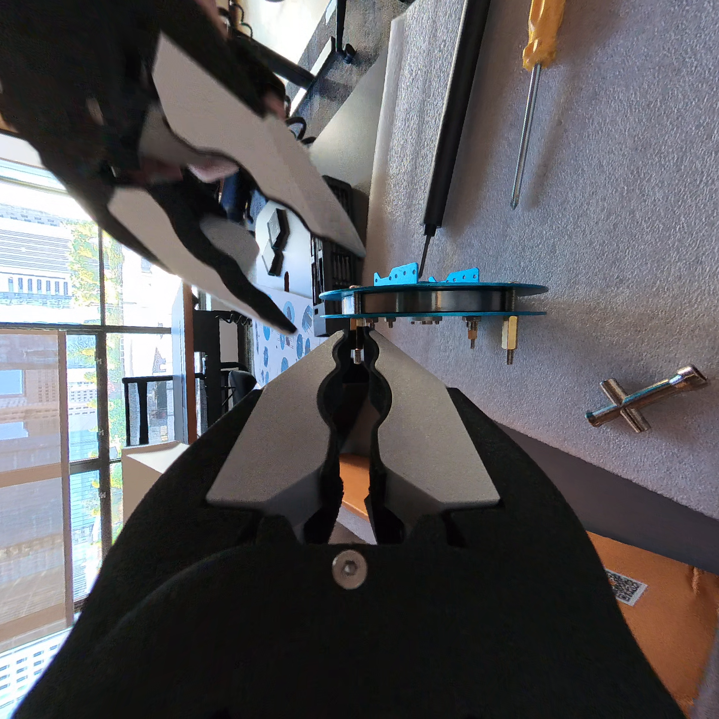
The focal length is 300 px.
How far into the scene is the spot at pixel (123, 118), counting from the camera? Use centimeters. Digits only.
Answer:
12.1
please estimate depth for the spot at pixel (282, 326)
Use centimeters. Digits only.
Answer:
16.9
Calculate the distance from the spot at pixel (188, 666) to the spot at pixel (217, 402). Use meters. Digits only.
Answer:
1.424
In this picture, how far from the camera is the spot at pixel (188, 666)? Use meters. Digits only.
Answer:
0.041
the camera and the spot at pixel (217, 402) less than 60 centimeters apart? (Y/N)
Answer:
N.
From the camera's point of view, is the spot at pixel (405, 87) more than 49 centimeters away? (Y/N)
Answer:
N.
